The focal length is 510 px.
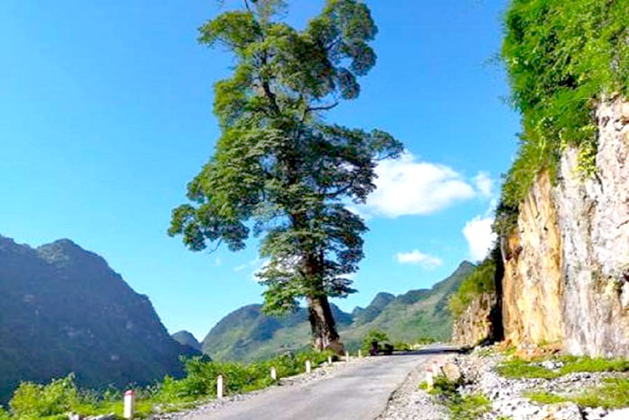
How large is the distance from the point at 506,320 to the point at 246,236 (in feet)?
56.1

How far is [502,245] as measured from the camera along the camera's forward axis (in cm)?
2786

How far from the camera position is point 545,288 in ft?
65.2

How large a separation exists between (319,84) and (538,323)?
2070 centimetres

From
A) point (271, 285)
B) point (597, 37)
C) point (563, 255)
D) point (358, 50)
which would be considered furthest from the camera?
point (358, 50)

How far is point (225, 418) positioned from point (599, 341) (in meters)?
9.09

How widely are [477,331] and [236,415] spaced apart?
36663 millimetres

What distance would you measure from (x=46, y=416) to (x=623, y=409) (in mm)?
12035

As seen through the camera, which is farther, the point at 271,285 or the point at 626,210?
the point at 271,285

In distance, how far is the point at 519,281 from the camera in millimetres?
25109

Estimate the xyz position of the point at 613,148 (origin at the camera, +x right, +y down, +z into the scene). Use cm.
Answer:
(669, -137, 1134)

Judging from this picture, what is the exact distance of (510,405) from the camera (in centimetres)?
865

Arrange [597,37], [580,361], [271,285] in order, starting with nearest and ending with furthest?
[597,37], [580,361], [271,285]

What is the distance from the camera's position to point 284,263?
30.1m

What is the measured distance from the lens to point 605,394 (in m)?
8.00

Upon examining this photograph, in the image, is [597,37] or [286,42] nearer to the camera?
[597,37]

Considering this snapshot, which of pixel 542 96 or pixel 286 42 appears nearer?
pixel 542 96

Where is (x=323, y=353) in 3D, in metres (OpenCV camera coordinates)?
(0.52, 7.93, 27.92)

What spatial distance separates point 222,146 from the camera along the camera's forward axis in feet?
105

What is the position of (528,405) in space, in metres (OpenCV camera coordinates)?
(3.40, 3.10, 8.04)

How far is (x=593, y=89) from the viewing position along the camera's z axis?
37.6ft

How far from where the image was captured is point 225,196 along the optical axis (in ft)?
101

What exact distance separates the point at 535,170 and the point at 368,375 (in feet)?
32.8
